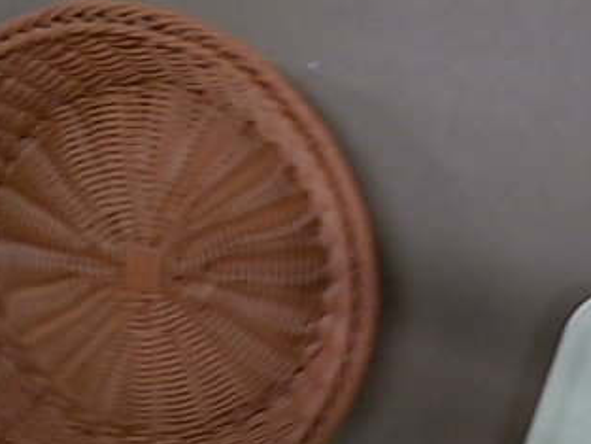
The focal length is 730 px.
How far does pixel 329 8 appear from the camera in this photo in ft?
1.43

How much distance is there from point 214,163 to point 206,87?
0.04 metres

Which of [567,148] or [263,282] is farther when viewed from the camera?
[263,282]

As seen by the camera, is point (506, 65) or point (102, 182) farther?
point (102, 182)

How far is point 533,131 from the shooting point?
1.341 feet

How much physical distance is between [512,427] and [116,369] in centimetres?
25.3

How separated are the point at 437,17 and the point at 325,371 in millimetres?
208

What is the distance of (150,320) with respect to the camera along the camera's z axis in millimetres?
473

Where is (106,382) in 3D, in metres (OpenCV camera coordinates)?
(-0.120, 0.104, 0.486)

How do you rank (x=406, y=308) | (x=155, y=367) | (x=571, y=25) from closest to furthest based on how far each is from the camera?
(x=571, y=25) < (x=406, y=308) < (x=155, y=367)

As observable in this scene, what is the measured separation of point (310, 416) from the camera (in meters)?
0.40

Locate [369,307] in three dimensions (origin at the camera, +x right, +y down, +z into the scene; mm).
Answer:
(39, 45, 387)

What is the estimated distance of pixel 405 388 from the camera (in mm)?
440

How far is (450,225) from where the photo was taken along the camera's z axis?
1.396ft

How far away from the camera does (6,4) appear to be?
1.621 feet

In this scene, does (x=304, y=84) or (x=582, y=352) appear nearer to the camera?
(x=582, y=352)

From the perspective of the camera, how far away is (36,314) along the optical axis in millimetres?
496

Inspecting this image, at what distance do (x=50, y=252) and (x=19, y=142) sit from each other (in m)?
0.07

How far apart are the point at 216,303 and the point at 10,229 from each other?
0.14 metres

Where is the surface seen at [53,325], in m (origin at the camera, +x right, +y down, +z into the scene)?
(-0.152, 0.068, 0.493)

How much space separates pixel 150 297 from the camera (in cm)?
47.2

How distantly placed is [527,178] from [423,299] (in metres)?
0.09

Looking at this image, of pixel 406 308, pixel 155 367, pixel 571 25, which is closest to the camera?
pixel 571 25
